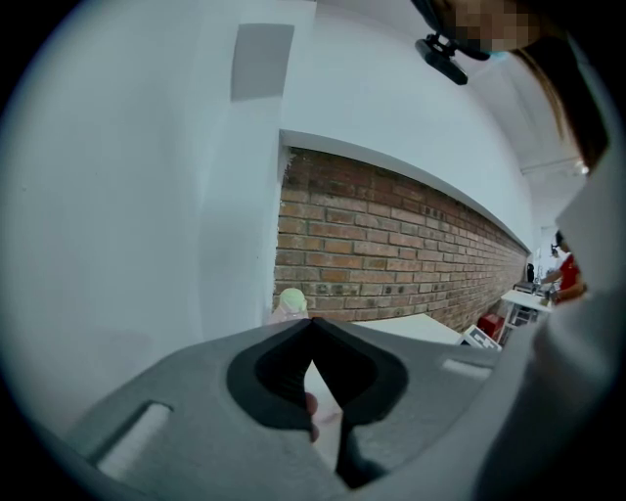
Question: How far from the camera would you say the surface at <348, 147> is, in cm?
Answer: 42.1 cm

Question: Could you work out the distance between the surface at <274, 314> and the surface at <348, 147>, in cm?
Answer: 56.4 cm

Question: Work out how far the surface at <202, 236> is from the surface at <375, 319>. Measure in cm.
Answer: 73.3 cm

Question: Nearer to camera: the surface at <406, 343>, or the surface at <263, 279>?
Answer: The surface at <406, 343>

